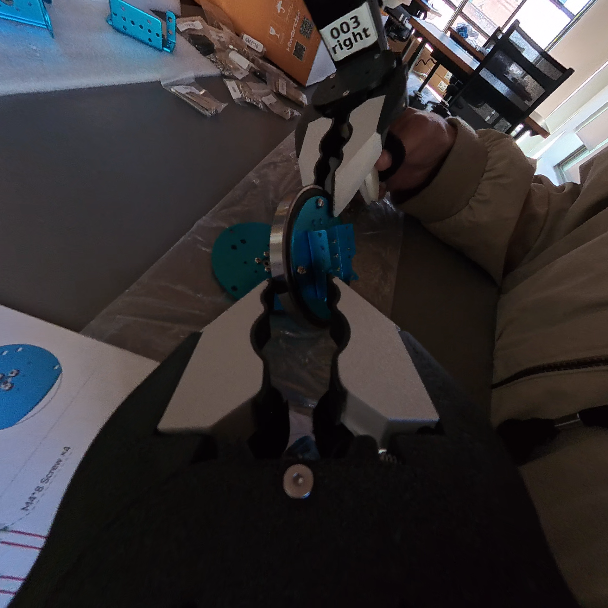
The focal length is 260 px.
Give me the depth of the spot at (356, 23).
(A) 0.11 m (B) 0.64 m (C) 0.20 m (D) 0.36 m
C

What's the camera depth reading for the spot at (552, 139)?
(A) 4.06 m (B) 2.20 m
A

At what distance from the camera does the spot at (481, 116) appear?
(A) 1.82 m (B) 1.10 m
A

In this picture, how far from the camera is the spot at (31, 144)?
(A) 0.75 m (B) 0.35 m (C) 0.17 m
C

